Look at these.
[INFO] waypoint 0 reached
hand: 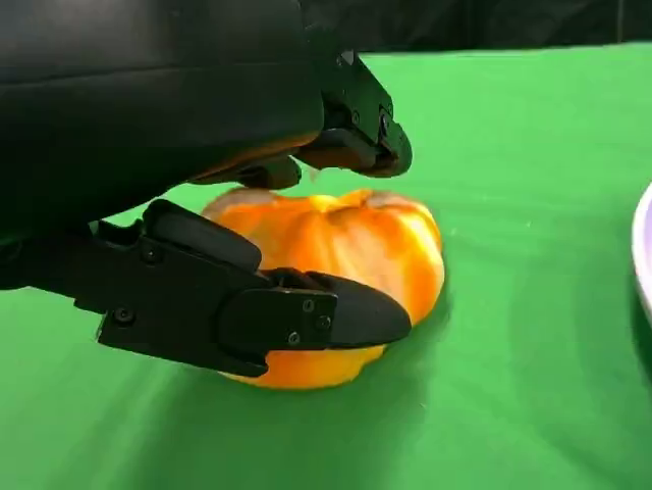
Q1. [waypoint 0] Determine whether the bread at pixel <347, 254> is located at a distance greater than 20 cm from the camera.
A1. no

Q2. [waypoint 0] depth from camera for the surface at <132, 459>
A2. 13.0 cm

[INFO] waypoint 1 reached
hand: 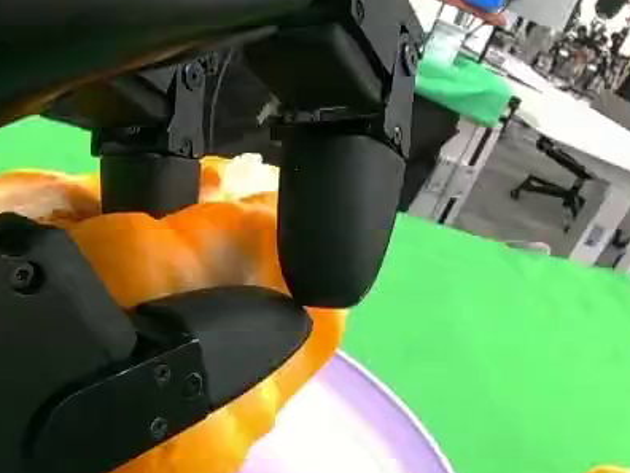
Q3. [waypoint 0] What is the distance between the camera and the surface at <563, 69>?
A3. 31.2 cm

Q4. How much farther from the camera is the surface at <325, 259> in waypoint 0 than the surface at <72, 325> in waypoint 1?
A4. 4.5 cm

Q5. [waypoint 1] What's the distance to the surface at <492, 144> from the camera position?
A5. 101.4 cm

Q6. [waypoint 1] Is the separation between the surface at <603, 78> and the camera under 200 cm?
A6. no

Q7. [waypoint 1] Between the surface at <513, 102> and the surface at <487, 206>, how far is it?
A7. 207.7 cm

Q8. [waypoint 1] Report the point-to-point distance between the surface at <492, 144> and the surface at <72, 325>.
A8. 99.9 cm

